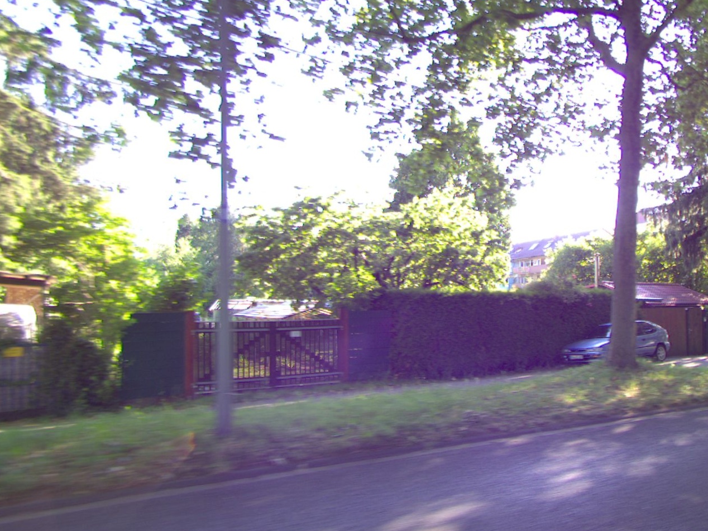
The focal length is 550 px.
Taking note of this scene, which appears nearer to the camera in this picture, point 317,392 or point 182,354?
point 317,392

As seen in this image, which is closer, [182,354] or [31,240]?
[182,354]

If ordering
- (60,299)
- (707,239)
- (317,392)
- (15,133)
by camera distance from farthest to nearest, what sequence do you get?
(707,239) > (15,133) > (60,299) > (317,392)

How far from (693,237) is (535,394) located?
960 inches

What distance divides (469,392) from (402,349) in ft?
26.4

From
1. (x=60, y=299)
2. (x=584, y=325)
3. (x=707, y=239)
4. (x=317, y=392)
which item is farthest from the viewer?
(x=707, y=239)

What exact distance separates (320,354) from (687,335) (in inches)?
600

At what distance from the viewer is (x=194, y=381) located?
523 inches

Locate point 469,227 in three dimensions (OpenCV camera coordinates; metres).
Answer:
(3.80, -1.21, 17.83)

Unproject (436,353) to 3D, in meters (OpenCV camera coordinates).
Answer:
(2.41, 2.43, 15.57)

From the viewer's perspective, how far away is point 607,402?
676 centimetres

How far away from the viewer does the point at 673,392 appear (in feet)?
23.8

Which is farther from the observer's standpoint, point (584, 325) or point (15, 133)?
point (584, 325)

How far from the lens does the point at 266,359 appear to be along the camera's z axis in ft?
45.8

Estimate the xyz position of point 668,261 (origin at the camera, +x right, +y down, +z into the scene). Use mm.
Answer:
(17815, -274, 29282)

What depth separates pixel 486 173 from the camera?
46.4ft

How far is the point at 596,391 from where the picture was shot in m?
7.31

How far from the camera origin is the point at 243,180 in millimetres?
8726

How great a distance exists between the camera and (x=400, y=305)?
1525 centimetres

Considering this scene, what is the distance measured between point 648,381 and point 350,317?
27.9ft

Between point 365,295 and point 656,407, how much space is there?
9.25 metres

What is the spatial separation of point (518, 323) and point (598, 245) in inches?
660

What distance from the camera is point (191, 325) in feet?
43.7
